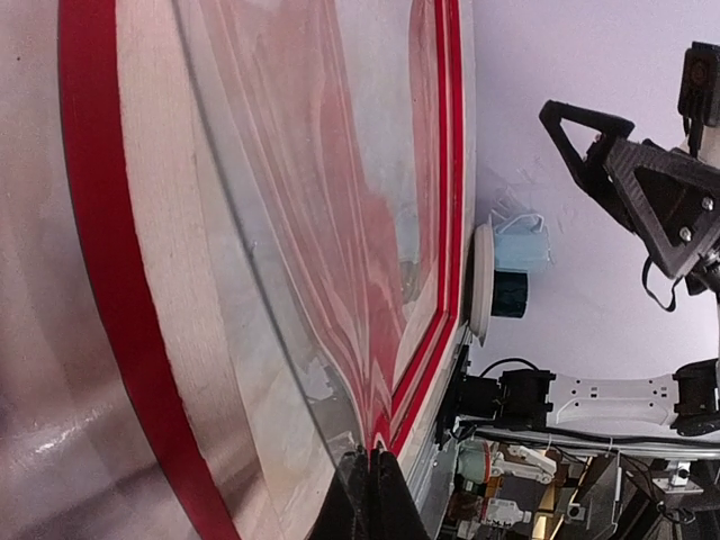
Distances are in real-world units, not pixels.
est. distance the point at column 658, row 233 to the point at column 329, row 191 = 19 cm
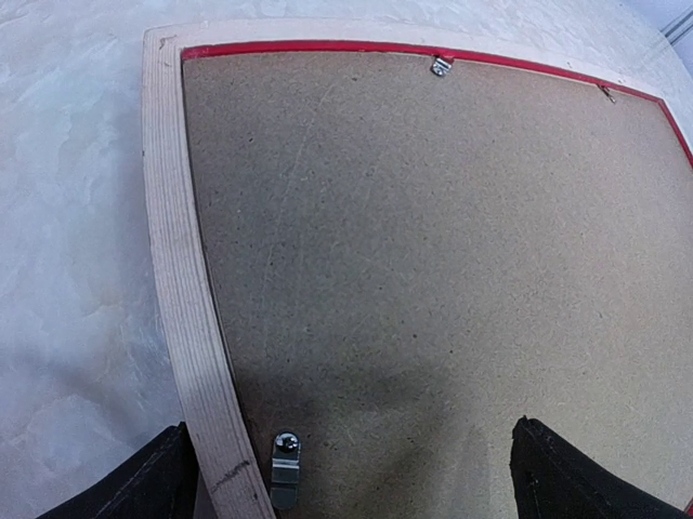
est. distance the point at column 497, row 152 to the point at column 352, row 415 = 13 cm
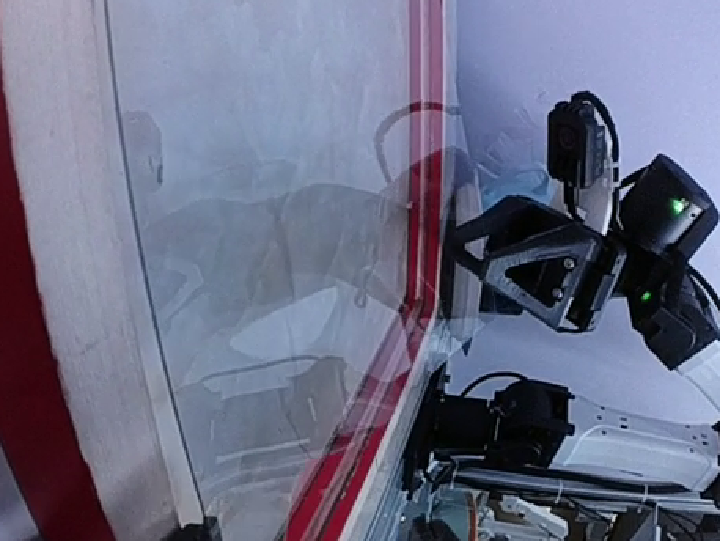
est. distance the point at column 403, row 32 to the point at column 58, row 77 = 29 cm
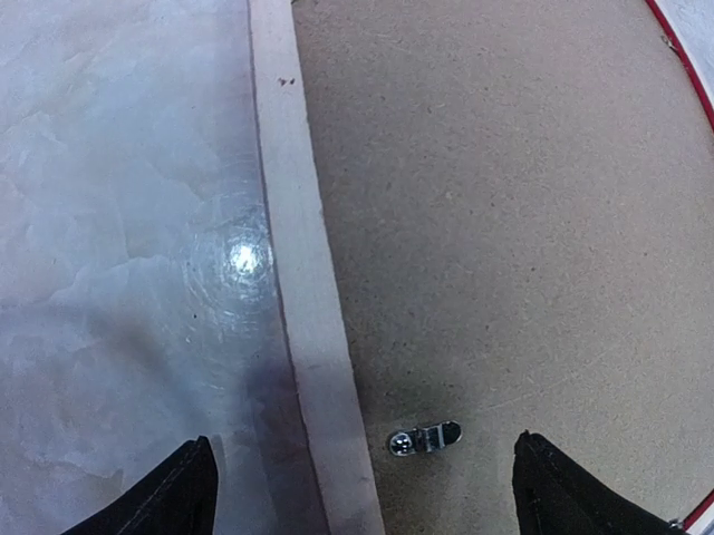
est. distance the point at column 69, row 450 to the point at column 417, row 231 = 14 cm
